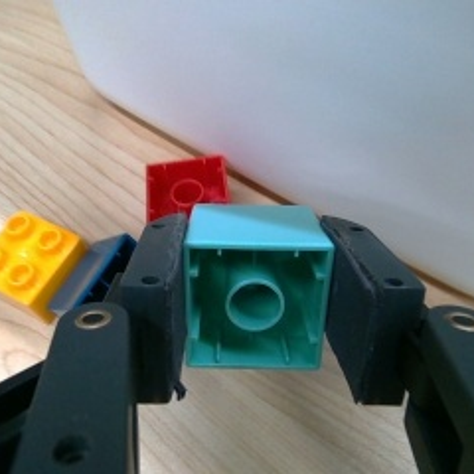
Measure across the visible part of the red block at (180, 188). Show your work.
Actual size ≈ 3.1 cm
Edges: (147, 193), (225, 183)
Size in pixels = √((225 − 147)² + (193 − 183)²) = 79 px
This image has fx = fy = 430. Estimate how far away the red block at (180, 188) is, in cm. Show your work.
Distance = focal length × actual size ÷ size in pixels = 430 × 3.1 ÷ 79 = 16.9 cm
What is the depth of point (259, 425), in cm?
13.8
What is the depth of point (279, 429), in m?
0.137
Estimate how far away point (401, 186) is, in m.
0.126
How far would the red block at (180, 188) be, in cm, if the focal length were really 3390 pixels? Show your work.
Distance = focal length × actual size ÷ size in pixels = 3390 × 3.1 ÷ 79 = 133.0 cm
